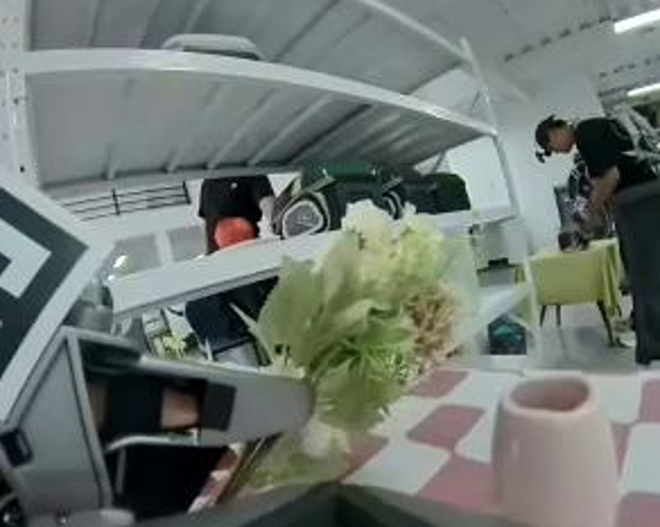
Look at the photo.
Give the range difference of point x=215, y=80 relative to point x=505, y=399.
The distance from the camera to point x=215, y=80 exceeds that to point x=505, y=399 by 57.6 centimeters.
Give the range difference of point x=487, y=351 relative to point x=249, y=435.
The distance from the camera to point x=487, y=351 exceeds that to point x=249, y=435 by 191.4 centimeters.
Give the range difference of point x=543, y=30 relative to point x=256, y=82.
The distance from the camera to point x=543, y=30 exceeds that to point x=256, y=82 by 228.4 centimeters.
